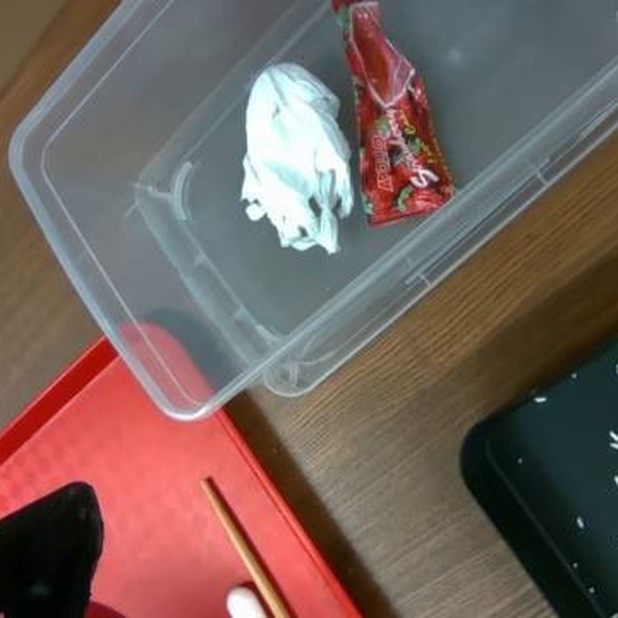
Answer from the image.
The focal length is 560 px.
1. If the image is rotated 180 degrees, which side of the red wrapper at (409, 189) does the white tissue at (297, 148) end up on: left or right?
Right.
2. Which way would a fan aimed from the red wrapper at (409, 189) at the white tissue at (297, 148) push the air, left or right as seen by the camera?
Left.
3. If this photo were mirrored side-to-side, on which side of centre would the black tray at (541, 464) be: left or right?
Left.
